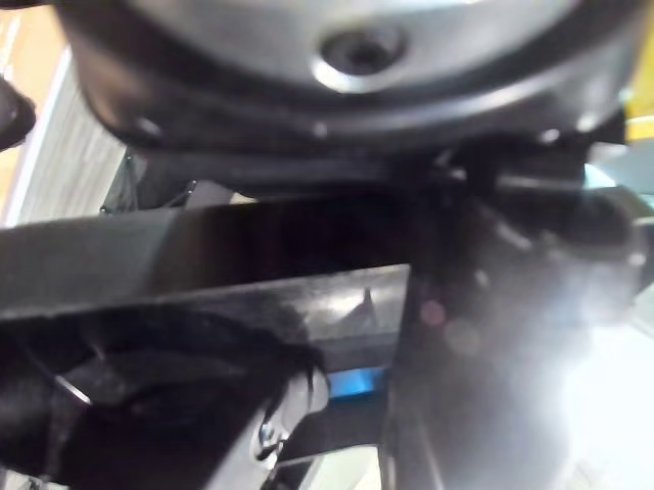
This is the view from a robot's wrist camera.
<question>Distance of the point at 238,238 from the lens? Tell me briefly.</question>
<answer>84 millimeters.</answer>
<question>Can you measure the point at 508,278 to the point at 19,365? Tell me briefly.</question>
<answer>116 millimeters</answer>
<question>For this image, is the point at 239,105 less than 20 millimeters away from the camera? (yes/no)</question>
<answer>No.</answer>
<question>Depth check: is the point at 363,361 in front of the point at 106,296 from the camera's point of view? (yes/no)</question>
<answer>No.</answer>
